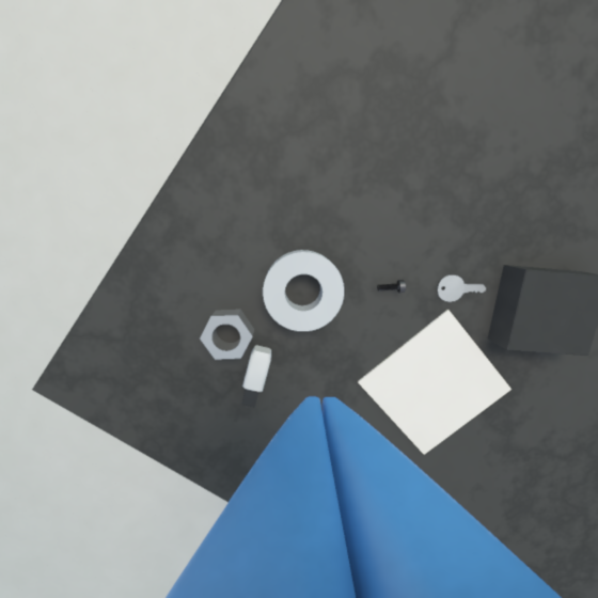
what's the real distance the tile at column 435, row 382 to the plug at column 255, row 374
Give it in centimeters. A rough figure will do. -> Roughly 17 centimeters
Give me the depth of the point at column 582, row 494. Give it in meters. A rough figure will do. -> Roughly 0.37 meters
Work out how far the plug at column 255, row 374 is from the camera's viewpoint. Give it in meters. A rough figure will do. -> Roughly 0.31 meters
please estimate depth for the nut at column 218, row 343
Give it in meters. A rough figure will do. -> Roughly 0.31 meters
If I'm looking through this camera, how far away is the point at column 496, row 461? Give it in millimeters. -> Roughly 360 millimeters
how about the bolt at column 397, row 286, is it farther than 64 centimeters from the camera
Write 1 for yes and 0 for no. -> 0
